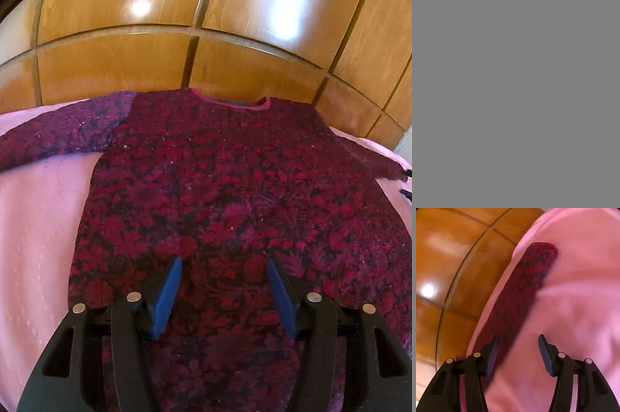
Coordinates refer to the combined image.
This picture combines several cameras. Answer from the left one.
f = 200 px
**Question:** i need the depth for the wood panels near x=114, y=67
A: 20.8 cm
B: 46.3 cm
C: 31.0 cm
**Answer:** C

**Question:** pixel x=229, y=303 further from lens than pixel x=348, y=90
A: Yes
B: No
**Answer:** B

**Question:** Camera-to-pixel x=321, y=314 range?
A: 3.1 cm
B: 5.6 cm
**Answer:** B

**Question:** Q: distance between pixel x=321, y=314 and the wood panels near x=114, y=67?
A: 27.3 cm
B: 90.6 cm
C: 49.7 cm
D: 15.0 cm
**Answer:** C

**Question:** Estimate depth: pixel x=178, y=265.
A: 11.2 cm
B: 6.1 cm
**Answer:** A

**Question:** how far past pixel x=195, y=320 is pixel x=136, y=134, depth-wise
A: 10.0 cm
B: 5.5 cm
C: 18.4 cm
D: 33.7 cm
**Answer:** A

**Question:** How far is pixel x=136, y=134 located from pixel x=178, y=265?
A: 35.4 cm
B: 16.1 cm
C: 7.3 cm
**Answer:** B

